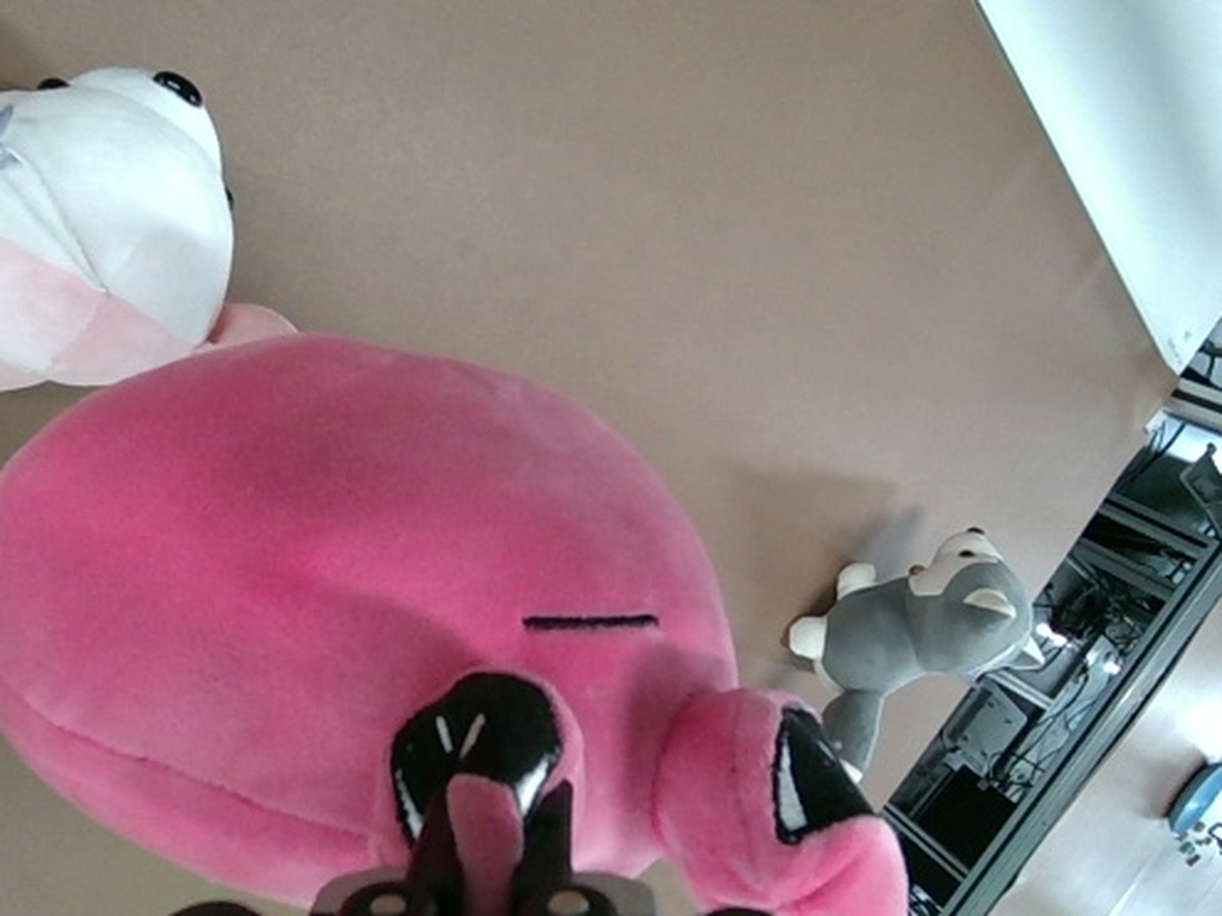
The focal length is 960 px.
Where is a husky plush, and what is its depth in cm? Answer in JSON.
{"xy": [956, 618], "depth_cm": 82.2}
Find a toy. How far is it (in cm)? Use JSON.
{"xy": [55, 235], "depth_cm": 28.4}
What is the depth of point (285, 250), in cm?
48.9
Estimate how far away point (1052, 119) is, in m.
0.78
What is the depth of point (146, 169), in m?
0.30
